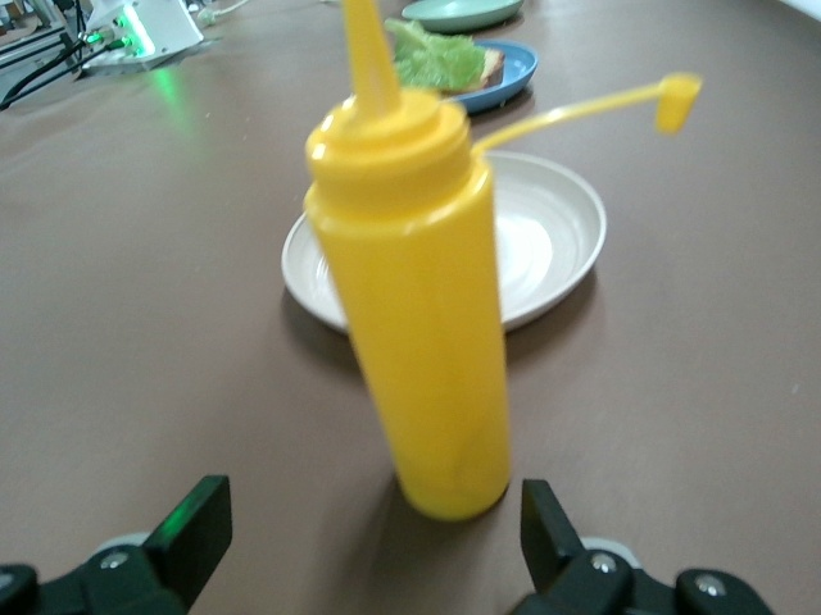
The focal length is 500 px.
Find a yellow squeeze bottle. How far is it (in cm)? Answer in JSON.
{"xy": [400, 195], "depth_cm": 10.6}
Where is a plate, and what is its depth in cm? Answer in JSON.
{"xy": [552, 221], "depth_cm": 32.3}
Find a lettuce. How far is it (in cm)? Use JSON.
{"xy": [429, 60], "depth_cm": 51.4}
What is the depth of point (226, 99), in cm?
67.2
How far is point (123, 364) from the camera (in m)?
0.295
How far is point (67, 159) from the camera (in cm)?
58.2
